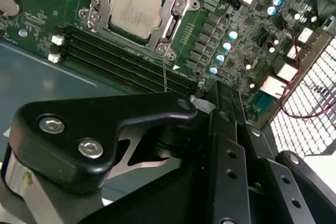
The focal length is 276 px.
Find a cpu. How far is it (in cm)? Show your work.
Pixel: (136, 8)
Edges: (111, 0), (159, 23)
Apparent span = √((159 − 111)² + (23 − 0)²) = 53 px
True span ≈ 4.8 cm
Distance from the camera = focal length × true span ÷ apparent span = 276 × 4.8 ÷ 53 = 25.0 cm
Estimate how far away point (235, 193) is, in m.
0.075
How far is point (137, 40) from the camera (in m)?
0.273
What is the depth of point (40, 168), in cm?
7.0
